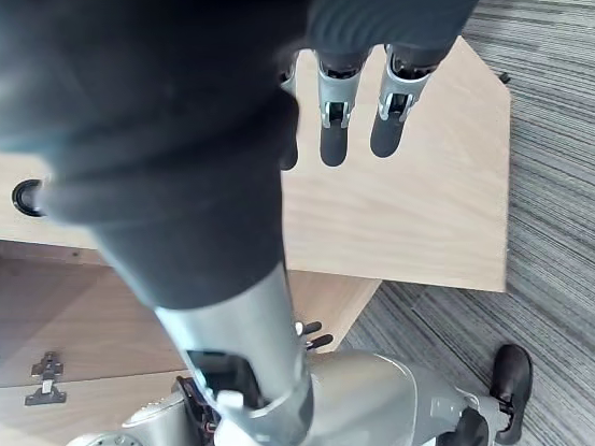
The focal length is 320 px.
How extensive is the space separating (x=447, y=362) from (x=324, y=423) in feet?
1.907

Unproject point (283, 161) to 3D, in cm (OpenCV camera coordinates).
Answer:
(-0.4, -1.8, 9.9)

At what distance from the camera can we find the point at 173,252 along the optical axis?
8.9cm

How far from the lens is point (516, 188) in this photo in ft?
2.319

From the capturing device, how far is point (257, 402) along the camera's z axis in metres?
0.169

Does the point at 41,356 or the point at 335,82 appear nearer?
the point at 335,82

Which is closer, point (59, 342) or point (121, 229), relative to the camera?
point (121, 229)

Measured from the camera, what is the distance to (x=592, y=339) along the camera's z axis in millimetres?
560

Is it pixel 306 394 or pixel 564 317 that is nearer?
pixel 306 394

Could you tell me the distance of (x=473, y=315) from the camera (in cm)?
71.2

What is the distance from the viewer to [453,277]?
21.45 inches

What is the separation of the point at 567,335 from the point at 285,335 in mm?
672

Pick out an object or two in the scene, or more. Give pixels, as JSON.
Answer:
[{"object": "door panel", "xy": [425, 202]}]

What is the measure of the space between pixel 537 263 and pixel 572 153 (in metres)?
0.227

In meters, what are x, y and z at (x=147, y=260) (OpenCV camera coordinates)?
(-0.041, 0.010, 0.090)

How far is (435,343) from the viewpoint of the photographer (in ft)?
2.494

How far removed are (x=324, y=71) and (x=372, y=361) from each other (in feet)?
0.967

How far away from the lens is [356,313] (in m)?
0.913
